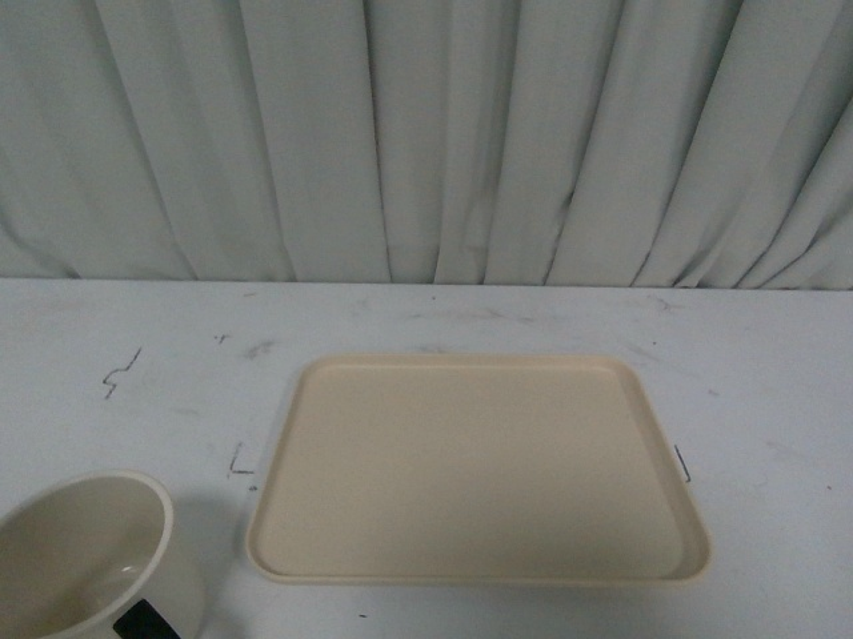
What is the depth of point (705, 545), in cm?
34.3
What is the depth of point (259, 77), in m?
0.454
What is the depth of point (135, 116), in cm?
47.7
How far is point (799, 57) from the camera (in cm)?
42.2
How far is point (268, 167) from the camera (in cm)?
50.9
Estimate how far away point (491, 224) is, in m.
0.548
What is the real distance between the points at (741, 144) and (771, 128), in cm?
2.7
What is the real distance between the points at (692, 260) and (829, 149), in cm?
15.3
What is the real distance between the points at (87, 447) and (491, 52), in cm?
47.0
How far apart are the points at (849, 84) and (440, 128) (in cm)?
37.3
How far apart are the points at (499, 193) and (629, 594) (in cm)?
36.5
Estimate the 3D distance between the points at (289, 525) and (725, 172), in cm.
48.2
